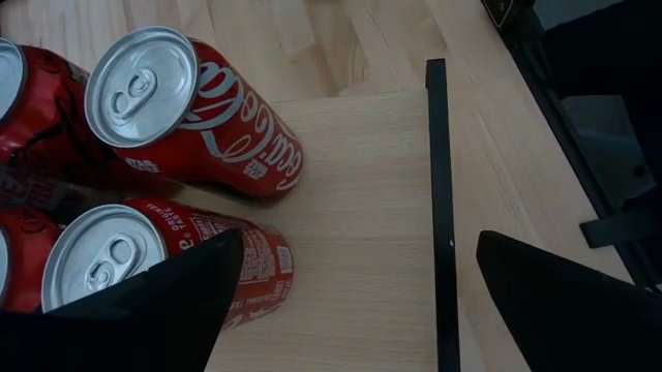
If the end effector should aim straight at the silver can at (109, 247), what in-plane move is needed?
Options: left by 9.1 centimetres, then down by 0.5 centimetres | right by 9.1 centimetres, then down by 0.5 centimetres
left by 9.1 centimetres, then down by 0.5 centimetres
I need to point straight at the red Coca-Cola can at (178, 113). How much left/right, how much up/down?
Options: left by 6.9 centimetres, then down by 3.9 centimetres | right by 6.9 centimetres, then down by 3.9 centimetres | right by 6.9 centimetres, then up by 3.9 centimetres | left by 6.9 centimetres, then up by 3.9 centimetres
left by 6.9 centimetres, then up by 3.9 centimetres
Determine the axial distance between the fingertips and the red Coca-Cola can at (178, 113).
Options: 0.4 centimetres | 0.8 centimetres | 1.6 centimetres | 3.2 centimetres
3.2 centimetres
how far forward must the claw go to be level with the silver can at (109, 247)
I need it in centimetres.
0.8 centimetres.
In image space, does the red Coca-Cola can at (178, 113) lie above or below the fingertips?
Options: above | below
above
